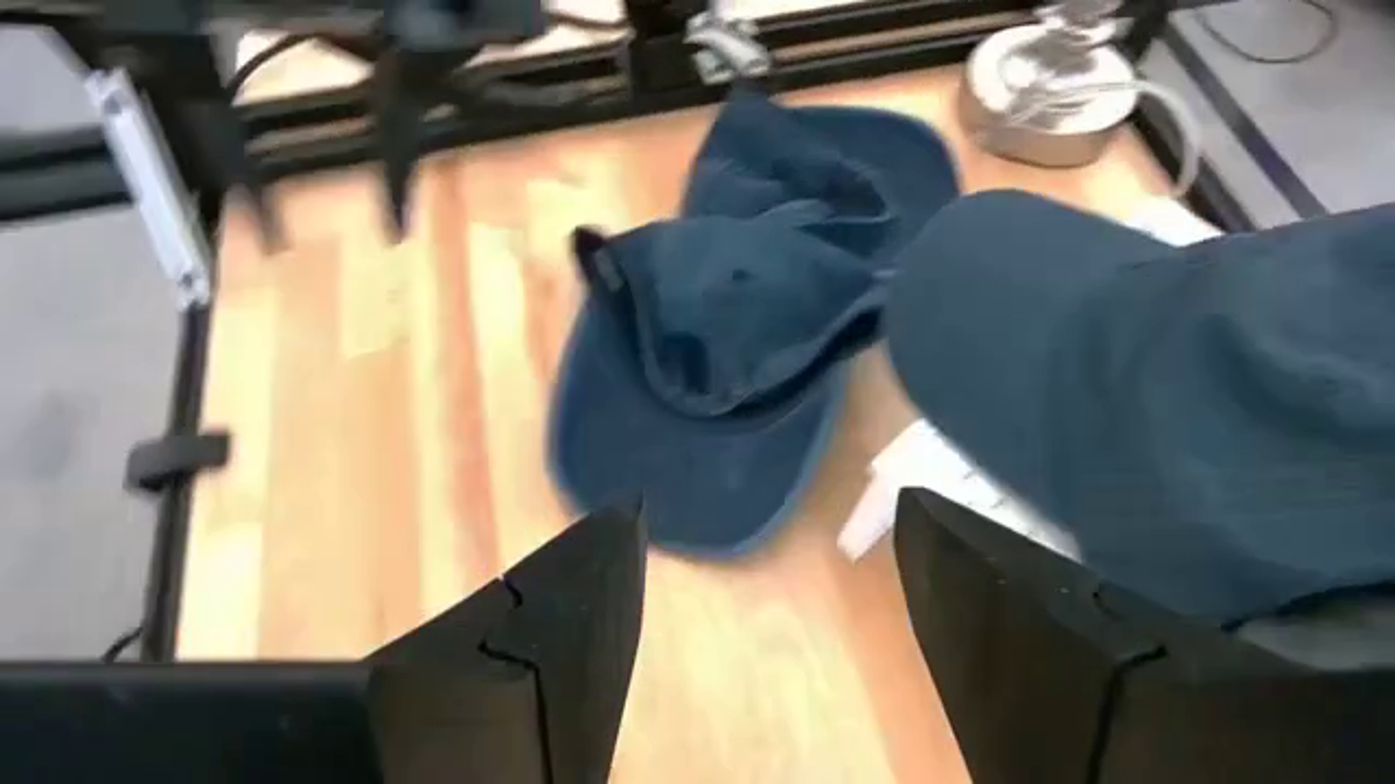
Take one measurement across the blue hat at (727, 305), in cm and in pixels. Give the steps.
Real size ≈ 18.9 cm
Edge pixels: (580, 230), (844, 365)
Size in pixels = sqrt((844 - 580)^2 + (365 - 230)^2) = 297 px
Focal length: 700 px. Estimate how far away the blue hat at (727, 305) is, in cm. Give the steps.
Distance from the camera = focal length * real size / size in pixels = 700 * 18.9 / 297 = 44.5 cm
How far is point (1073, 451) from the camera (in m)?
0.255
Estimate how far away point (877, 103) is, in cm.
58.2
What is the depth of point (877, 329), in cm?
39.4
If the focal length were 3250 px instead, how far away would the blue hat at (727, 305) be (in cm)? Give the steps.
Distance from the camera = focal length * real size / size in pixels = 3250 * 18.9 / 297 = 206.8 cm
